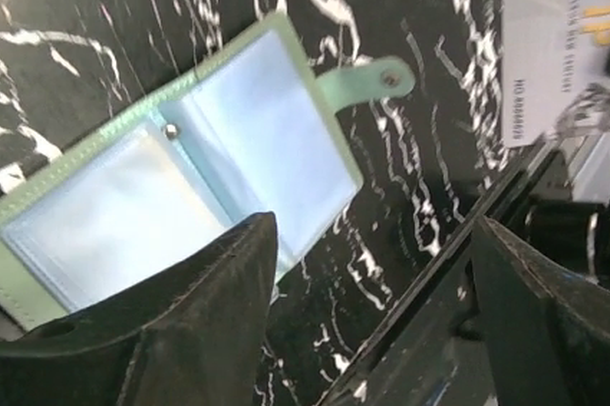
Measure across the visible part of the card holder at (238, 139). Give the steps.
Real size: about 18.4 cm
Edge pixels: (18, 319), (399, 60)
Apparent size = sqrt((399 - 18)^2 + (319 - 60)^2) = 461 px
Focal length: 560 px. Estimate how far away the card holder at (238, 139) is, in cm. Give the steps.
Distance from the camera = focal length * real size / apparent size = 560 * 18.4 / 461 = 22.4 cm
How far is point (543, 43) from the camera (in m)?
0.179
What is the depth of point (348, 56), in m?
0.308
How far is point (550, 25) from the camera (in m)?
0.175
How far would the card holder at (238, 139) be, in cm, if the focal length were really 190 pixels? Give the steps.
Distance from the camera = focal length * real size / apparent size = 190 * 18.4 / 461 = 7.6 cm
